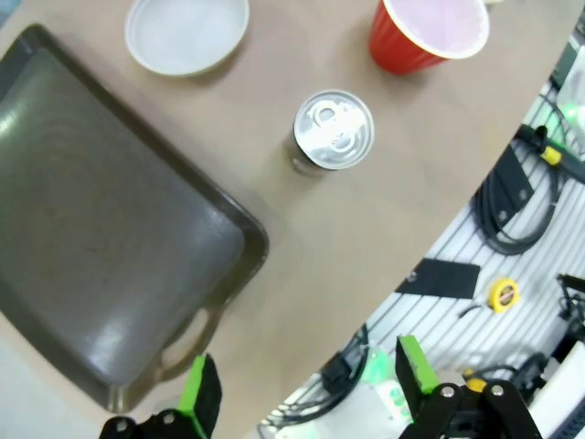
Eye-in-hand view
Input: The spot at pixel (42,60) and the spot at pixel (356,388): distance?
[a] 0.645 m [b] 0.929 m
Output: [a]
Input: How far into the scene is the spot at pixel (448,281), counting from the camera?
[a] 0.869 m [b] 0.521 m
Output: [b]
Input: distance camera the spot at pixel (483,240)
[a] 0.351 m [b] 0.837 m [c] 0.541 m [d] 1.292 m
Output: [c]
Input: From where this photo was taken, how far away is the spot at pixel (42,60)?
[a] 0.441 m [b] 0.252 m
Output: [b]
